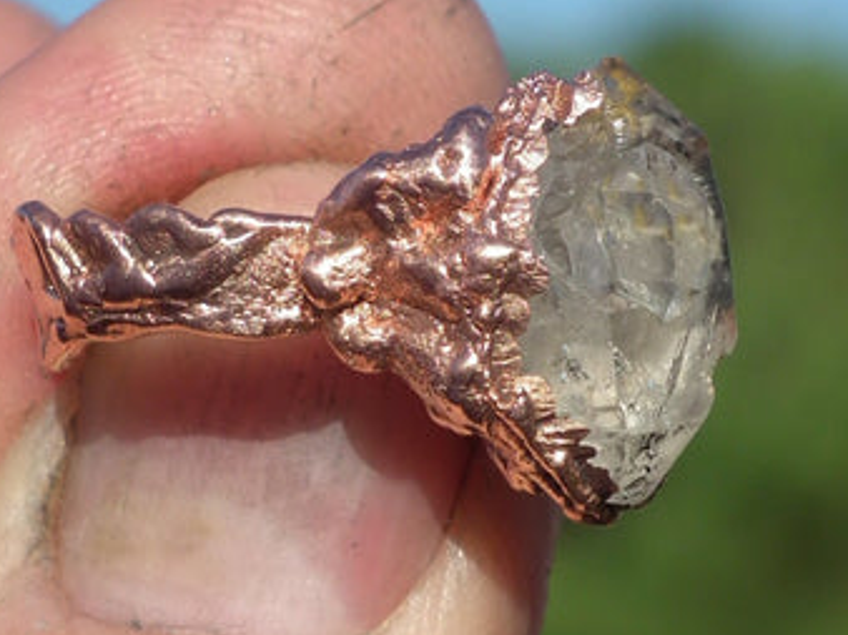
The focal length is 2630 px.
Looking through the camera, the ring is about 0.108m away.
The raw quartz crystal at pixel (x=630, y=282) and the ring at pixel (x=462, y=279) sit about 0.007m from each other.
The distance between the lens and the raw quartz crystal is 0.107m.
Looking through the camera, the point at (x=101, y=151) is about 0.117m away.
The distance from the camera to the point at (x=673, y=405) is 0.108m.
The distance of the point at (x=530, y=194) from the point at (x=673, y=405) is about 0.010m.
